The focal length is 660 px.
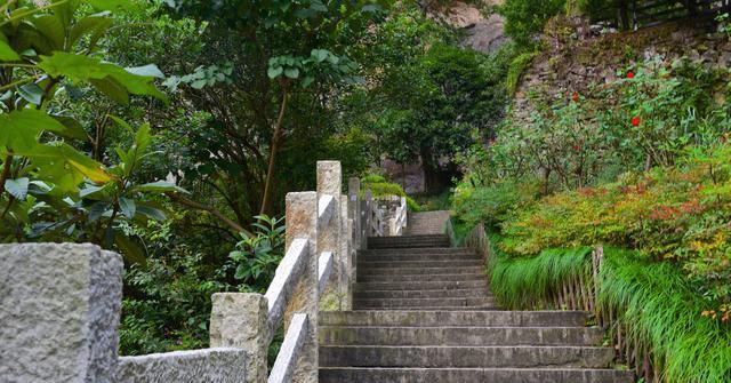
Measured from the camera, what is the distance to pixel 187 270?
17.3ft

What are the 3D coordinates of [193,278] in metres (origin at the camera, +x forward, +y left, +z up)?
(5.20, 1.36, -0.68)

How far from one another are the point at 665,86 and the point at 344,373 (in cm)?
529

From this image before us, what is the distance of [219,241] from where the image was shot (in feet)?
25.2

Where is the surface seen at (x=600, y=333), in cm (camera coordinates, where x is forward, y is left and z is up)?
(480, -171, -103)

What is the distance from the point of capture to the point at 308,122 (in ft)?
25.1

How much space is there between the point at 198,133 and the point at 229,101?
1.04 metres

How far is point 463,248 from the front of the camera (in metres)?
9.43

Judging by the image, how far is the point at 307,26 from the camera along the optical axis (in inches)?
243

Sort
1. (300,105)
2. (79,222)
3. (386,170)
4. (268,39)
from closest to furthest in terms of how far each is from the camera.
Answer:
1. (79,222)
2. (268,39)
3. (300,105)
4. (386,170)

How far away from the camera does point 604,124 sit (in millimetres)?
8219

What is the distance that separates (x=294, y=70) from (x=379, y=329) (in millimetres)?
2138

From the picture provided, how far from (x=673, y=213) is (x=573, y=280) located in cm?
107

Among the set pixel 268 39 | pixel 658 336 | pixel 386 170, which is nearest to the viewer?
pixel 658 336

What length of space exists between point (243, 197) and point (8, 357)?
7.82 meters

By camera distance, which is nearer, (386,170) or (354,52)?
(354,52)

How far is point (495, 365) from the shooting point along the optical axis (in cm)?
461

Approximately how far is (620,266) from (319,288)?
2.15 metres

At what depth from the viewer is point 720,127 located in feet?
26.0

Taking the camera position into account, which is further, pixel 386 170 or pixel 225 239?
pixel 386 170

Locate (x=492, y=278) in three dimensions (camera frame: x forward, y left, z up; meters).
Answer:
(6.99, -1.35, -0.92)

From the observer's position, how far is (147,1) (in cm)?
626

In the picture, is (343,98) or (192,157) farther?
(343,98)
